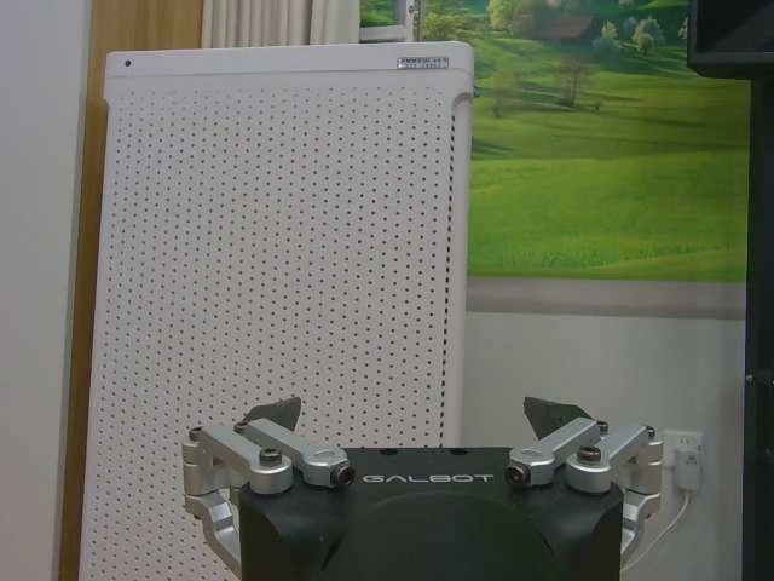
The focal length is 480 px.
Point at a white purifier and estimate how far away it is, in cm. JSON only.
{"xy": [283, 245], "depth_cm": 67.7}
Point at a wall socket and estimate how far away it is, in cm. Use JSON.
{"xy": [675, 441], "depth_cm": 107.8}
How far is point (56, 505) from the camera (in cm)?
74.8
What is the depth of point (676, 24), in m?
1.109
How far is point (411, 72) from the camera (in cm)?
66.1
